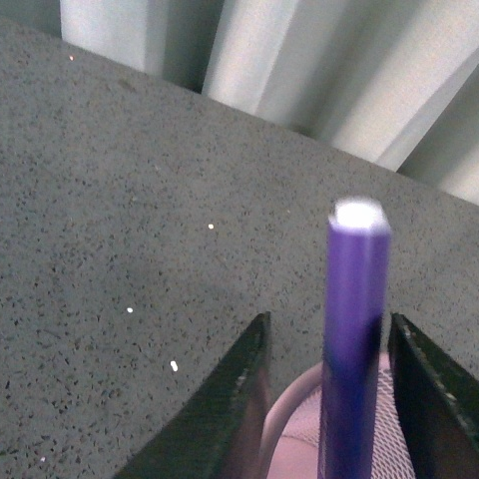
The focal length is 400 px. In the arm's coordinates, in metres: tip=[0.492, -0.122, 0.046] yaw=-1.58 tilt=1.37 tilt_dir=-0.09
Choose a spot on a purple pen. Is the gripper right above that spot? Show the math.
Purple pen: pixel (360, 234)
Spot straight below the gripper: (325, 329)
Gap right in the picture ≈ -0.005 m (as if seen from straight overhead; perspective puts the point's pixel right of the landing spot)
Gap up in the picture ≈ 0.005 m
Picture right, in the arm's axes = (cos(yaw), sin(yaw)) = (cos(-1.58), sin(-1.58)) = (-0.009, -1.000)
Picture up, in the arm's axes = (-sin(yaw), cos(yaw)) = (1.000, -0.009)
Move = gap right × picture right + gap up × picture up = -0.005 × (-0.009, -1.000) + 0.005 × (1.000, -0.009) = (0.005, 0.005) m
Goal = tip + move = (0.492, -0.122) + (0.005, 0.005) = (0.497, -0.117) m
Distance to move = √(0.005² + 0.005²) = 0.007 m
Lined up (within 0.02 m)? 0.007 < 0.02, so yes
